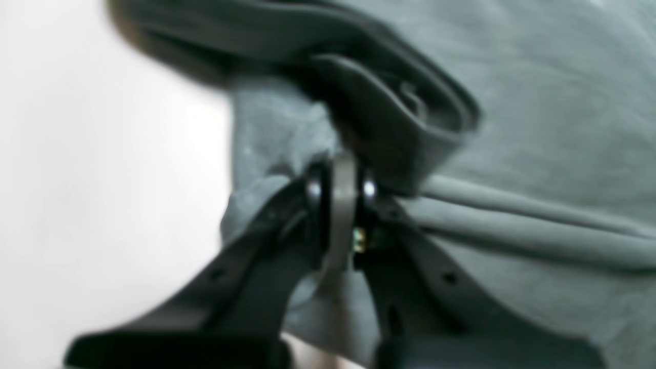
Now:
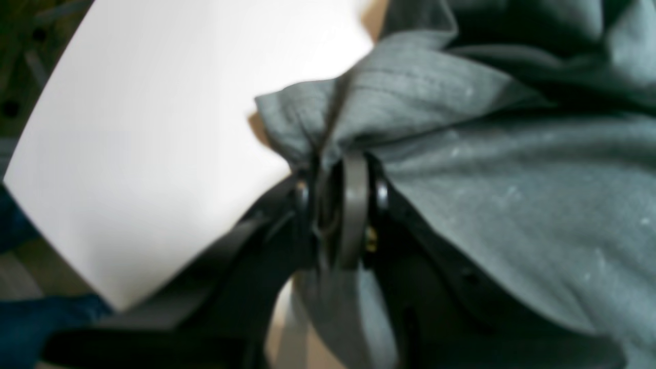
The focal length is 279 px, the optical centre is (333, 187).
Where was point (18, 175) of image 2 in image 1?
out of view
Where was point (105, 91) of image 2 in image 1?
out of view
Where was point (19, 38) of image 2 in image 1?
out of view
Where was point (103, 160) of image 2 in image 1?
out of view
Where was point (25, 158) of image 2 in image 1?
out of view
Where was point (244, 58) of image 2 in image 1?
out of view
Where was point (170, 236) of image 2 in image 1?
out of view
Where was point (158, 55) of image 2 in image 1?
out of view
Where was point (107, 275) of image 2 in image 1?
out of view
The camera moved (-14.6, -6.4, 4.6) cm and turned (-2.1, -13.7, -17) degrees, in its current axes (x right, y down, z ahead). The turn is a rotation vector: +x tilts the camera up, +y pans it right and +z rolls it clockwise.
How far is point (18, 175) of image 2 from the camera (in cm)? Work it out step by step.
Same point in image 1: out of view, so can't triangulate
Depth ≈ 13.9 cm
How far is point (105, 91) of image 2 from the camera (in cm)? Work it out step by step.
Same point in image 1: out of view, so can't triangulate
Depth ≈ 12.7 cm
